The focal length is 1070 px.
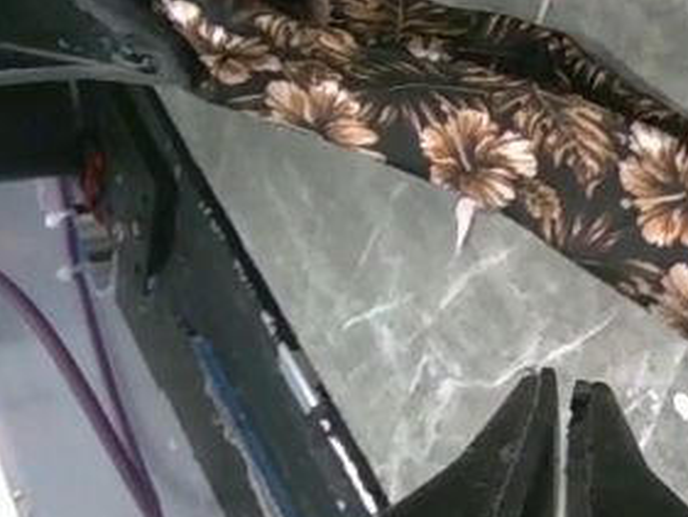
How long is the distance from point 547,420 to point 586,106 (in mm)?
102

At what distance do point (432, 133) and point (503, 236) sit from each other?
0.194 feet

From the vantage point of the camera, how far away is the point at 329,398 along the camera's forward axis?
0.384 metres

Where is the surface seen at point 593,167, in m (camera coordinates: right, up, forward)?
(0.048, 0.018, 0.200)

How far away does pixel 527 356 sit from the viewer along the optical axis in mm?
268

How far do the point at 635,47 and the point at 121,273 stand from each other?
38.7 cm

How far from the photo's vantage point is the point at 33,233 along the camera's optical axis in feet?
2.299

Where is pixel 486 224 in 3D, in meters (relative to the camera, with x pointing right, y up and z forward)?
(0.037, 0.009, 0.275)

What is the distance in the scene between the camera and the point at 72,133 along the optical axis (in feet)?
1.738

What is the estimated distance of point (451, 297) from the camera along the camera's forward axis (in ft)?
0.973

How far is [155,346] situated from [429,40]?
33.7 cm

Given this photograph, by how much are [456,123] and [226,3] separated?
0.057 metres

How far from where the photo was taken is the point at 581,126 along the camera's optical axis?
203 mm

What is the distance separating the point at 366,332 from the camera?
34.7 cm

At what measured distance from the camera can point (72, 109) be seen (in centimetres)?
52.7

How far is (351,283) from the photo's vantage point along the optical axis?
35.0 centimetres

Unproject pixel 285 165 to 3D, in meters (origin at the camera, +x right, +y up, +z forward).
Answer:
(-0.018, 0.032, 0.381)
